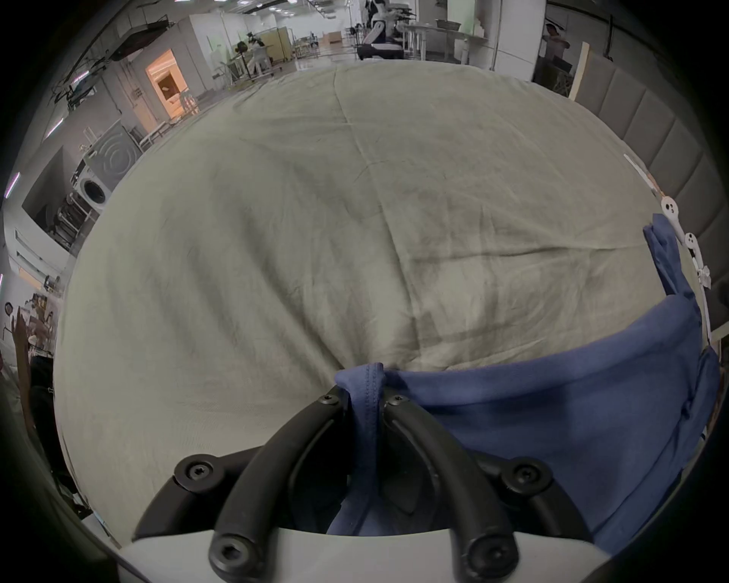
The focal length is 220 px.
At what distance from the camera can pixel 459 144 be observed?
161 mm

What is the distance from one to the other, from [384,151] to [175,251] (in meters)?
0.204

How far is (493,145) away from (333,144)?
161 millimetres

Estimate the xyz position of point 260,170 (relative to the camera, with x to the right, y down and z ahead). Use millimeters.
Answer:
(-96, -113, 164)

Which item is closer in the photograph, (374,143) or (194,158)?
(374,143)

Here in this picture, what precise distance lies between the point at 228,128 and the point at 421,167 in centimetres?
33.1

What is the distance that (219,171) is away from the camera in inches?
6.98

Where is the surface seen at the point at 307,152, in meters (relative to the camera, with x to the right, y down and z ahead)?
(-0.052, -0.128, 0.167)

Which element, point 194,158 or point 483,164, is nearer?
point 483,164

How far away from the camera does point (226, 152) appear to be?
0.197 metres

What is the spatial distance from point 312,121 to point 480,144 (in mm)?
188

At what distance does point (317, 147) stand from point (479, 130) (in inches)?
7.06

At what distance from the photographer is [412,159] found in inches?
6.02

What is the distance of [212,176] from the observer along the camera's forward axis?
0.576 feet

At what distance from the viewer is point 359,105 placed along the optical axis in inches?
8.26

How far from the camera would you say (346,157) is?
158 mm

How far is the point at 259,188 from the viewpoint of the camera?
6.05 inches

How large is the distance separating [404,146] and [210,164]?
228mm

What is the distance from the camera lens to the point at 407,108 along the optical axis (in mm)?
199

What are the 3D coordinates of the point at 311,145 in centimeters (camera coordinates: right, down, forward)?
(-5.1, -14.0, 17.1)
